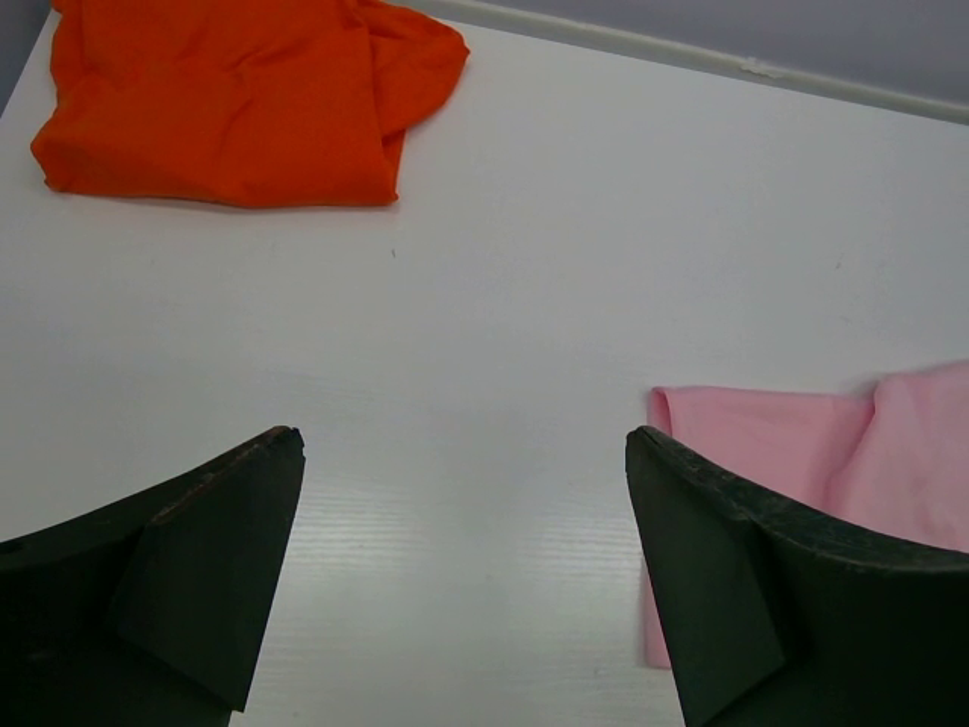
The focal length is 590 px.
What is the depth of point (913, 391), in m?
0.444
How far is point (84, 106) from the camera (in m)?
0.390
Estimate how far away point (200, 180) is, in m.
0.386
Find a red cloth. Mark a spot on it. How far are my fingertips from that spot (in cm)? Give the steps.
Where the fingertips would meet: at (465, 436), depth ≈ 14.9 cm
Red cloth: at (233, 102), depth ≈ 40.6 cm
Forward = object depth - fingertip depth = 40.6 - 14.9 = 25.7 cm
Right of the fingertips ≈ -17.1 cm
Down from the fingertips ≈ -20.3 cm
Total distance = √(forward² + right² + down²) = √(25.7² + (-17.1)² + (-20.3)²) = 36.9 cm
